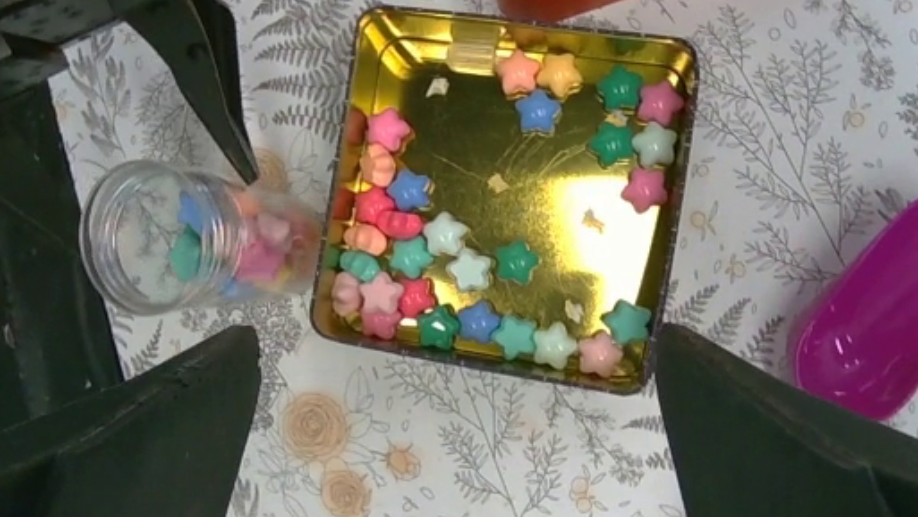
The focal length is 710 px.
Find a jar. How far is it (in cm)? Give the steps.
Pixel: (174, 238)
Edges: (200, 172), (200, 305)
Apparent size = 305 - 172 = 133 px
Physical size ~ 5.4 cm
Depth = focal length * physical size / apparent size = 710 * 5.4 / 133 = 28.8 cm
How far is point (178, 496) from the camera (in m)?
0.107
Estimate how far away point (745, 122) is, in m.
0.376
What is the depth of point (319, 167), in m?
0.410
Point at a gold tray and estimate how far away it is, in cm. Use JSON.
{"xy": [603, 253], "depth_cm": 37.8}
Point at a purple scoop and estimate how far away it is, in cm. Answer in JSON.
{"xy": [886, 322], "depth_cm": 33.1}
